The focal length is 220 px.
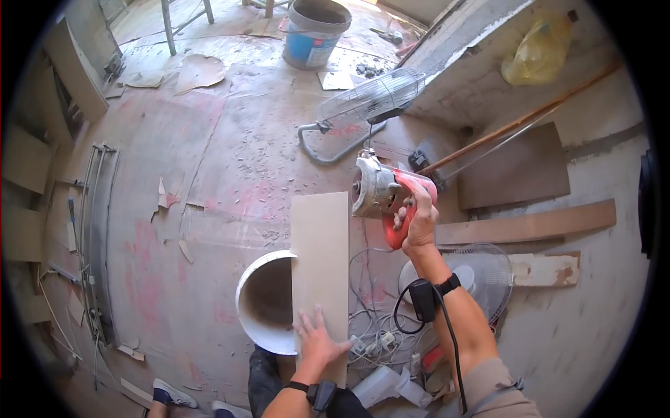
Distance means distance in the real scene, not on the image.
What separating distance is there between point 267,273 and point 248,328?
24.6 centimetres

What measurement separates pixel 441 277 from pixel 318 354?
0.305 meters

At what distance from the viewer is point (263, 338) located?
512 millimetres

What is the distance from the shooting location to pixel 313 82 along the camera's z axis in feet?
3.268

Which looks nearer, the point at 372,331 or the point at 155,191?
the point at 155,191

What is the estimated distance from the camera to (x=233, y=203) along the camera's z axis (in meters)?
0.818

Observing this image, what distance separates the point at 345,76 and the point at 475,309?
1.205m

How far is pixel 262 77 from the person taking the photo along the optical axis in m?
0.907

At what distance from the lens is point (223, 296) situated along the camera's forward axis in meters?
0.758

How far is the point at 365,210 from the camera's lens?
43.7 centimetres

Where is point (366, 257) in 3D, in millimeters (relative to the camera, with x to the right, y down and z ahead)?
(181, 242, 960)

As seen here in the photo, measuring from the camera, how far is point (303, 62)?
921mm

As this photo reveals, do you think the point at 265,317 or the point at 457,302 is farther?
the point at 265,317

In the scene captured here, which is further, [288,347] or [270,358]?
[270,358]

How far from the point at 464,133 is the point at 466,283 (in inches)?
42.09

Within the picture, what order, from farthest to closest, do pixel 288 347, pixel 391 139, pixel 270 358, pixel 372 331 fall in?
1. pixel 391 139
2. pixel 372 331
3. pixel 270 358
4. pixel 288 347

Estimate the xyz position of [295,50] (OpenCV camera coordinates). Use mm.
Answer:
(-161, -770, 858)

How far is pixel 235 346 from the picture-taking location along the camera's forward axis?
28.24 inches

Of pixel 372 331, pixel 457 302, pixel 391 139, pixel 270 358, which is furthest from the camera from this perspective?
pixel 391 139

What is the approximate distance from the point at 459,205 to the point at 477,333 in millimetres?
1131

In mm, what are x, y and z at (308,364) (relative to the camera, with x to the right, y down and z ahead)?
(-42, 343, 368)

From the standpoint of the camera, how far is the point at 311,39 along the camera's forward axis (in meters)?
0.784

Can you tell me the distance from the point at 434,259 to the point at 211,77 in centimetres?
117.5
